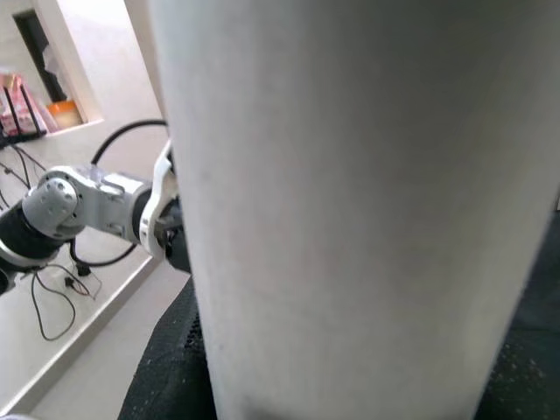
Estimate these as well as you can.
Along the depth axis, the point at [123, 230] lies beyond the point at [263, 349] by 0.246 m.
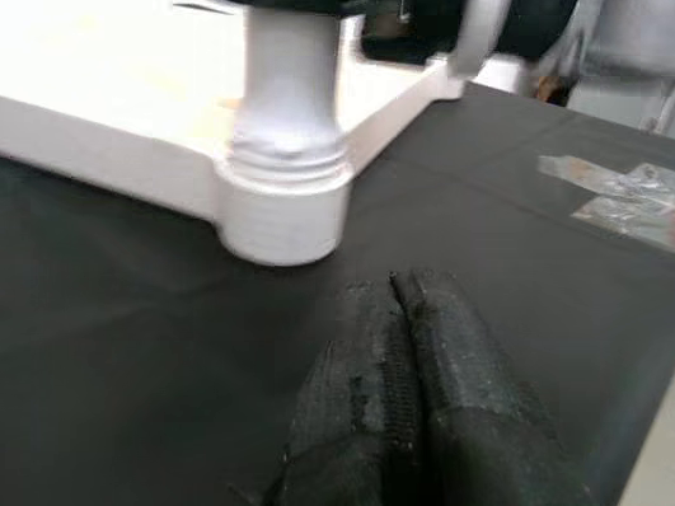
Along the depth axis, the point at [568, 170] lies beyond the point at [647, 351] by 0.185 m.
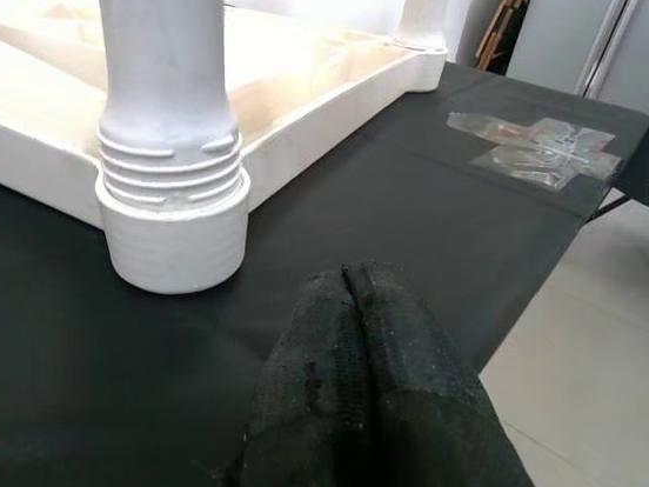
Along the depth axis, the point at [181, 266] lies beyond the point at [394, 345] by 0.137 m.
